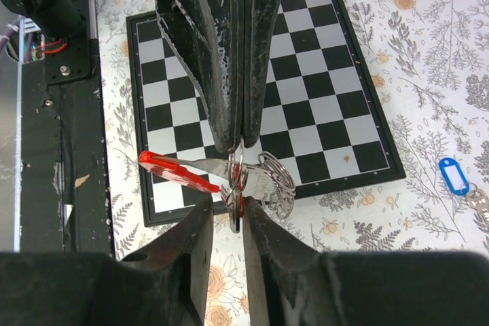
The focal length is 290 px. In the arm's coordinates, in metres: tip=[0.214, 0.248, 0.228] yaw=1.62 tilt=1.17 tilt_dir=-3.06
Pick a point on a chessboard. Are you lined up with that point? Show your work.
Chessboard: pixel (324, 132)
Going straight down, the gripper lands at: (245, 234)
Error right in the image ≈ 0.103 m
Error up in the image ≈ 0.122 m
Image right, in the arm's axes = (cos(yaw), sin(yaw)) = (cos(1.62), sin(1.62)) = (-0.049, 0.999)
Image up, in the arm's axes = (-sin(yaw), cos(yaw)) = (-0.999, -0.049)
Move = error right × image right + error up × image up = 0.103 × (-0.049, 0.999) + 0.122 × (-0.999, -0.049) = (-0.127, 0.097) m
Target = tip + move = (0.214, 0.248) + (-0.127, 0.097) = (0.087, 0.345) m
Length of the move = √((-0.127)² + 0.097²) = 0.160 m
Lined up (within 0.02 m)? 0.160 ≥ 0.02, so no
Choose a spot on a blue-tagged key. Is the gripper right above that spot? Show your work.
Blue-tagged key: pixel (453, 174)
Going straight down, the gripper lands at: (245, 234)
Error right in the image ≈ 0.258 m
Error up in the image ≈ 0.068 m
Image right, in the arm's axes = (cos(yaw), sin(yaw)) = (cos(1.62), sin(1.62)) = (-0.049, 0.999)
Image up, in the arm's axes = (-sin(yaw), cos(yaw)) = (-0.999, -0.049)
Move = error right × image right + error up × image up = 0.258 × (-0.049, 0.999) + 0.068 × (-0.999, -0.049) = (-0.081, 0.254) m
Target = tip + move = (0.214, 0.248) + (-0.081, 0.254) = (0.133, 0.502) m
Length of the move = √((-0.081)² + 0.254²) = 0.267 m
Lined up (within 0.02 m)? 0.267 ≥ 0.02, so no
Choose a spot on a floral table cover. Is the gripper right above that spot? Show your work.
Floral table cover: pixel (437, 43)
Going straight down, the gripper lands at: (245, 234)
Error right in the image ≈ 0.276 m
Error up in the image ≈ 0.259 m
Image right, in the arm's axes = (cos(yaw), sin(yaw)) = (cos(1.62), sin(1.62)) = (-0.049, 0.999)
Image up, in the arm's axes = (-sin(yaw), cos(yaw)) = (-0.999, -0.049)
Move = error right × image right + error up × image up = 0.276 × (-0.049, 0.999) + 0.259 × (-0.999, -0.049) = (-0.272, 0.263) m
Target = tip + move = (0.214, 0.248) + (-0.272, 0.263) = (-0.058, 0.511) m
Length of the move = √((-0.272)² + 0.263²) = 0.378 m
Lined up (within 0.02 m)? 0.378 ≥ 0.02, so no
